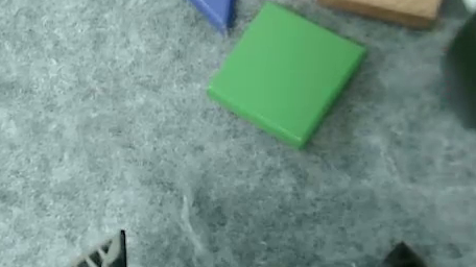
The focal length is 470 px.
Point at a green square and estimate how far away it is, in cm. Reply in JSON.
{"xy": [288, 67], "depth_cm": 14.3}
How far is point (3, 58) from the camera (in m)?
0.182
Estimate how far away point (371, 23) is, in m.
0.149
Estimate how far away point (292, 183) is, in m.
0.146
